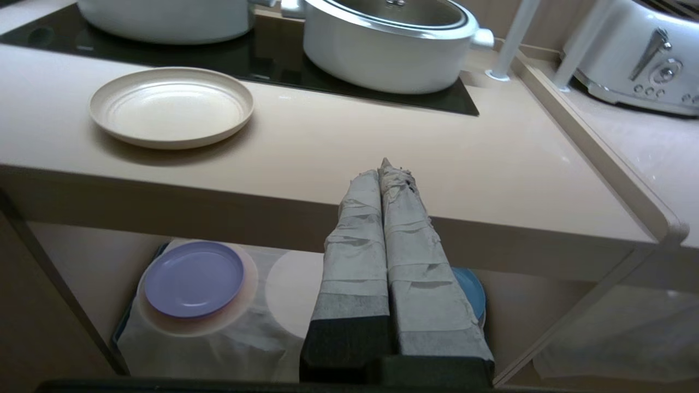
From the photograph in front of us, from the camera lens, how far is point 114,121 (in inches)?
17.36

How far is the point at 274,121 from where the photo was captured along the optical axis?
500mm

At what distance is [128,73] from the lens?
0.48m

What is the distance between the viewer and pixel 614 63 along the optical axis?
734mm

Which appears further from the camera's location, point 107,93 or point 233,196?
point 107,93

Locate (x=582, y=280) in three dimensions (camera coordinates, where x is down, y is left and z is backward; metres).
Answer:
(0.130, -0.364, -0.554)

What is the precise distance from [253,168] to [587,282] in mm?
523

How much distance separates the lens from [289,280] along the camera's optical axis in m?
0.79

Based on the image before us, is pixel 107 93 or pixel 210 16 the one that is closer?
pixel 107 93

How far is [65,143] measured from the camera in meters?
0.40

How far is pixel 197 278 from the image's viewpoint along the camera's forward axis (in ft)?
2.48

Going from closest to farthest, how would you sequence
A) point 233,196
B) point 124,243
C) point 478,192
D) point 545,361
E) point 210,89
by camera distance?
point 233,196, point 478,192, point 210,89, point 124,243, point 545,361

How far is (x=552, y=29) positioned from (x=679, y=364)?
0.87 metres

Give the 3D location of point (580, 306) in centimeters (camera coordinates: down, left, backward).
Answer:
(17.5, -37.0, -56.8)

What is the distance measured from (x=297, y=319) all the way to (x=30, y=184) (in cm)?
49.9

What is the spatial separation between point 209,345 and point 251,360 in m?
0.09

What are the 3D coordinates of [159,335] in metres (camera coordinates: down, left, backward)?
(0.261, 0.366, -0.664)

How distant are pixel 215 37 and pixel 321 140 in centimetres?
33.6

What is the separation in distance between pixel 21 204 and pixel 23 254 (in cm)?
9.4

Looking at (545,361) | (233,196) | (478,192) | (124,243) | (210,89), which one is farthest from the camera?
(545,361)

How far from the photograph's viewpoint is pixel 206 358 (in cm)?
68.3

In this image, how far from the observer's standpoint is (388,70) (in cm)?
57.9

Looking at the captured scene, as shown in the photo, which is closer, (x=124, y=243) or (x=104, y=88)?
(x=104, y=88)
